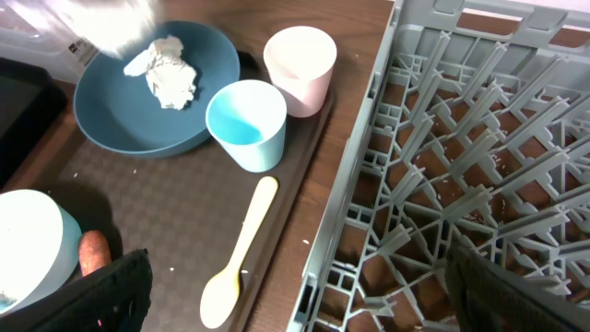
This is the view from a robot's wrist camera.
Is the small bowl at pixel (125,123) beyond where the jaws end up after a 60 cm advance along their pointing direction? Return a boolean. false
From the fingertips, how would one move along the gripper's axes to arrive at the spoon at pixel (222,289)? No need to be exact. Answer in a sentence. Move the gripper 7 cm left, 16 cm down and 14 cm forward.
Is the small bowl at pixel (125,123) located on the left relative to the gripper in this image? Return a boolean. true
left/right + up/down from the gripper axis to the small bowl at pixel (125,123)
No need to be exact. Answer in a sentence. The alignment correction needed for the small bowl at pixel (125,123) in the end effector's frame is 22 cm left and 4 cm down.
